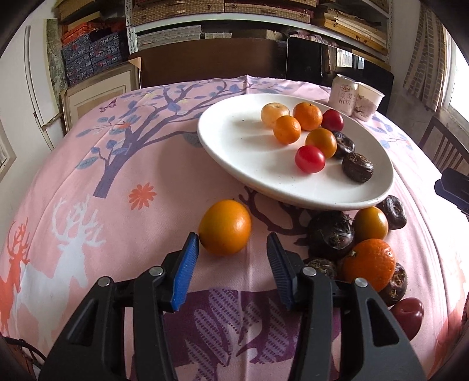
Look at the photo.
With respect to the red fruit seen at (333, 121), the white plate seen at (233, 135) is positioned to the left in the frame.
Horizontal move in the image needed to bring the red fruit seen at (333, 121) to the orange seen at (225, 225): left.
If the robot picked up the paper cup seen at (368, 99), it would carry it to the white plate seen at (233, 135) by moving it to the left in the frame.
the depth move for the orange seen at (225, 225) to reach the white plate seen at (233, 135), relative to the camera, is farther
